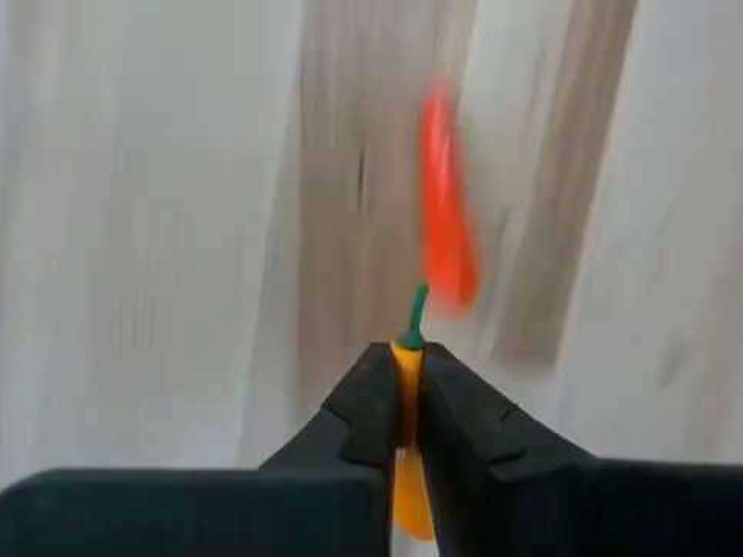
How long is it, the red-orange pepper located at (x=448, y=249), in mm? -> Approximately 57 millimeters.
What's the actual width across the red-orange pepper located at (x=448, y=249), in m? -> Approximately 0.011 meters.
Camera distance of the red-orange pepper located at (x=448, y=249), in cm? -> Approximately 13.6 centimeters.
